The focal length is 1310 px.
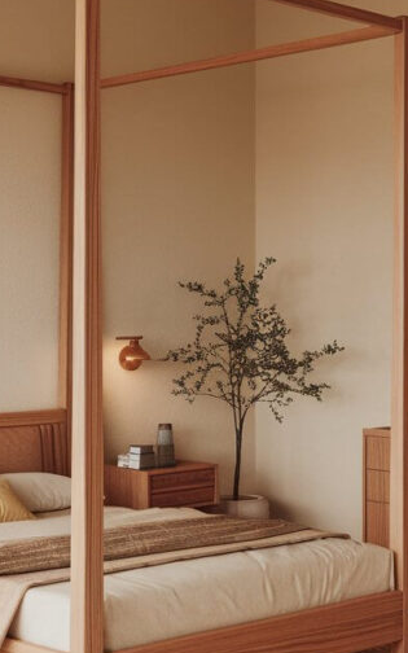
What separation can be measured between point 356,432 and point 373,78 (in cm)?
193

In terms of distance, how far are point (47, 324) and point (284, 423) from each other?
1.70 metres

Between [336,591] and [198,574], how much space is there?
0.65 m

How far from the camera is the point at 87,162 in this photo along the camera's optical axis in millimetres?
4038

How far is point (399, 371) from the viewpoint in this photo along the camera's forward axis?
5.08 meters

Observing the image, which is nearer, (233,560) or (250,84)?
(233,560)

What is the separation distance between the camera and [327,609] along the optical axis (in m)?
4.86

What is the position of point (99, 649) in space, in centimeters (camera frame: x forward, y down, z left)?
(402, 100, 32)

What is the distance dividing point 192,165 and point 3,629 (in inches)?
146

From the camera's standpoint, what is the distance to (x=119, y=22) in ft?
23.0

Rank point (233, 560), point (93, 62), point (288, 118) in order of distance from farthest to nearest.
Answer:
point (288, 118)
point (233, 560)
point (93, 62)

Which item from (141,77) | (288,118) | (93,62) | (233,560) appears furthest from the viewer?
(288,118)

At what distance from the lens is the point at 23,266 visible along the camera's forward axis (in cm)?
648

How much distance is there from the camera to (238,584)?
15.1 feet

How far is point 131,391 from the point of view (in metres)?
7.01

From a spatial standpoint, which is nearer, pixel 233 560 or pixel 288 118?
pixel 233 560

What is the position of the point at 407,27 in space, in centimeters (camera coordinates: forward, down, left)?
(507, -115, -78)

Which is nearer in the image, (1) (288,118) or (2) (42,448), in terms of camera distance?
(2) (42,448)

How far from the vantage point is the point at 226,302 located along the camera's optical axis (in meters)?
7.54

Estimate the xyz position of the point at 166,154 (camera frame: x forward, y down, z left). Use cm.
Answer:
(724, -95, 21)

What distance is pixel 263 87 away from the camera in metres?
7.71

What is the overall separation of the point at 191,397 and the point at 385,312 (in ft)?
3.84

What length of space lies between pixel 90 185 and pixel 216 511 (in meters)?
3.23
